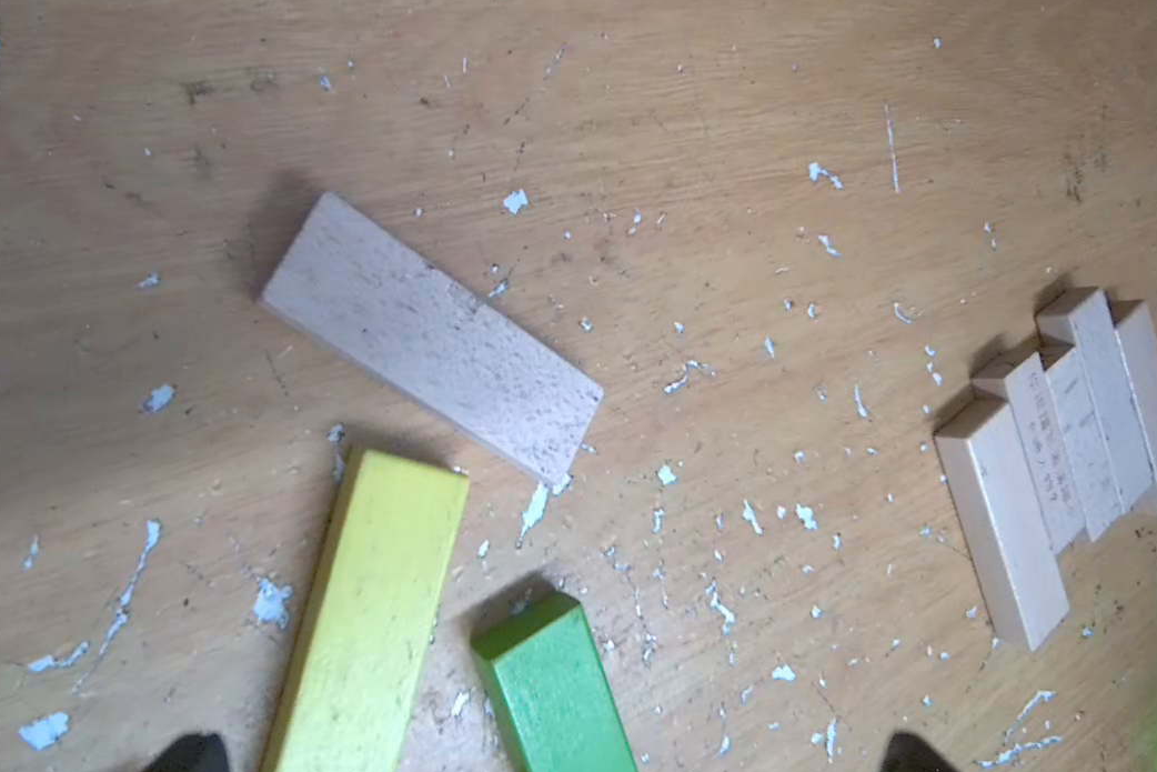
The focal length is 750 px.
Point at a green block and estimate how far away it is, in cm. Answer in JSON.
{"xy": [541, 663], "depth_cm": 19.9}
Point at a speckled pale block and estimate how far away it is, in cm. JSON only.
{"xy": [355, 289], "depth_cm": 17.9}
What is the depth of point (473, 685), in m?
0.205
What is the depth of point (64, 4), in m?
0.165
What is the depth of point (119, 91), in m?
0.169
